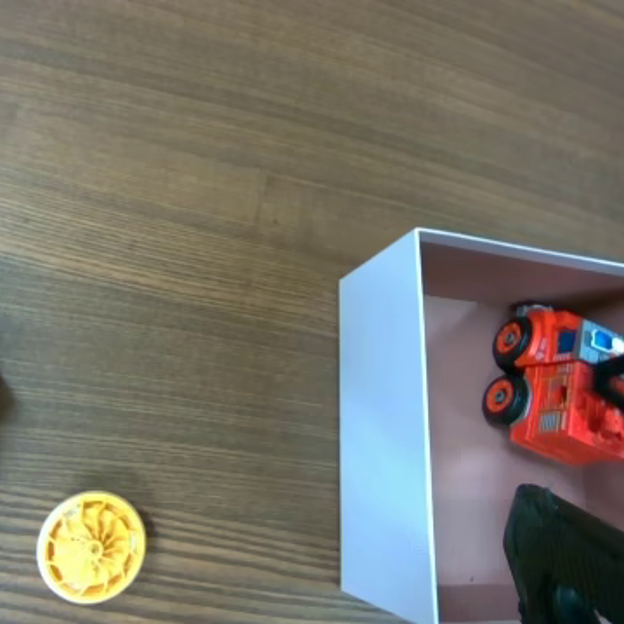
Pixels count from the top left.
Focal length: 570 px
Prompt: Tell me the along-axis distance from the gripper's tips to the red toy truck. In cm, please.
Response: 21.9

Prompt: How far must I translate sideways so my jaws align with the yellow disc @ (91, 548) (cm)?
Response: 7.2 to the left

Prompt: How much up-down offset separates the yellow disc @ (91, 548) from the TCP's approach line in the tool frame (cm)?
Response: 14.8 down

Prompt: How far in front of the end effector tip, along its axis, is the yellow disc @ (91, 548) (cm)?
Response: 12.1

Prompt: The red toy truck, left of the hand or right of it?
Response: right

